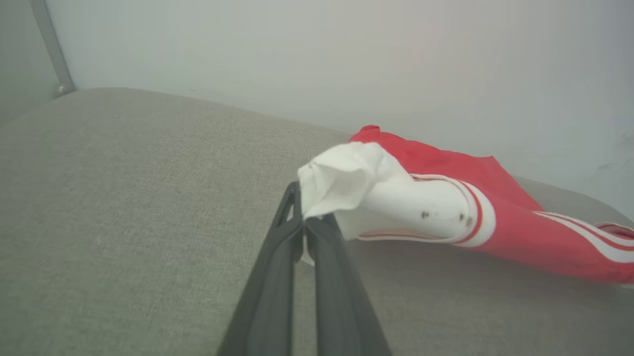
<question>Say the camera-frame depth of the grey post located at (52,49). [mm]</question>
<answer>459 mm.</answer>
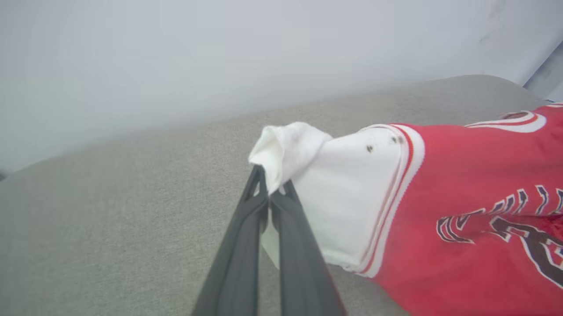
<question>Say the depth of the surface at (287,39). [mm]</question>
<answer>461 mm.</answer>
